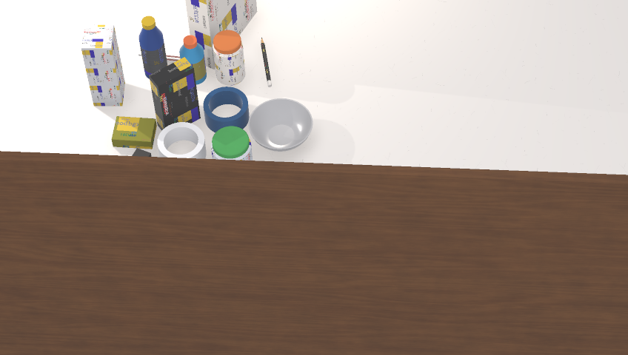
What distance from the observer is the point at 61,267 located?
3.17 m

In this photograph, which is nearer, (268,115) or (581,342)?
(581,342)

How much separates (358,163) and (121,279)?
600mm

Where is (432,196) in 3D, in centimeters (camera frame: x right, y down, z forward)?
(21.7, 3.5, 289.0)

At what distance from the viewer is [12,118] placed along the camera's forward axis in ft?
11.63

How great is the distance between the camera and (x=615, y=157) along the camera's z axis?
3440 millimetres

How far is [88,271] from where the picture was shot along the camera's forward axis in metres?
3.18

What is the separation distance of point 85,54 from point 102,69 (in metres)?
0.06

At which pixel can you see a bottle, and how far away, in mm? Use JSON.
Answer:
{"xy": [194, 57], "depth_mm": 3518}

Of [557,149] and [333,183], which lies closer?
[333,183]

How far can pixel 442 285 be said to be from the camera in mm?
3136

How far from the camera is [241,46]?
11.521ft

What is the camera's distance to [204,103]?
11.469ft

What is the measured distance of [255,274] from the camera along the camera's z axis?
10.330 feet

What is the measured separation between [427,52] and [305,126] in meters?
0.36

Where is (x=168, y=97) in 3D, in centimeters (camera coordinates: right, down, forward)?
(-31.5, -17.2, 341.0)

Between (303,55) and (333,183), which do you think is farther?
(303,55)

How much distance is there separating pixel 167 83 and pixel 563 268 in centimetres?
93.9
